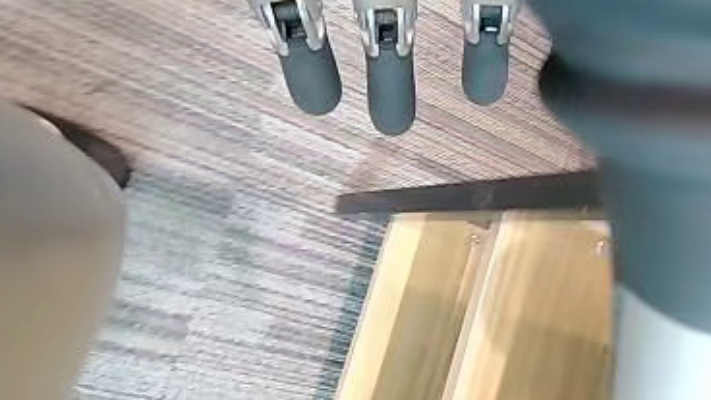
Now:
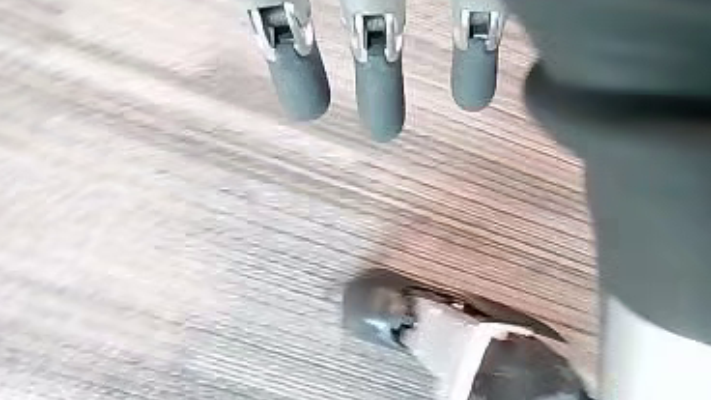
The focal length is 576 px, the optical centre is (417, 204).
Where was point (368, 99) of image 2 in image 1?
moved
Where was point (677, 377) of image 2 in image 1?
on the gripper
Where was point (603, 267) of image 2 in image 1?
on the gripper
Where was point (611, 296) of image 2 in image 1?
on the gripper
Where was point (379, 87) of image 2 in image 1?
moved
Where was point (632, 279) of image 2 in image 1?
on the gripper
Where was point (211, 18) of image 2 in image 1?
out of view
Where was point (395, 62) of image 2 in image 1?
moved
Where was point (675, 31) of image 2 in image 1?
on the gripper
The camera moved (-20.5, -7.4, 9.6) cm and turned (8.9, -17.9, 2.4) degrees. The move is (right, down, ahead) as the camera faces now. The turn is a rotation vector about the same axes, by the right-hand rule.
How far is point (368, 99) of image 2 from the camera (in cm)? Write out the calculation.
In image 1: it moved, so can't triangulate
Depth ≈ 17.3 cm
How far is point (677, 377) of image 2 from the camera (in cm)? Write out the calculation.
In image 1: it moves with the camera, so can't triangulate
Depth ≈ 6.8 cm
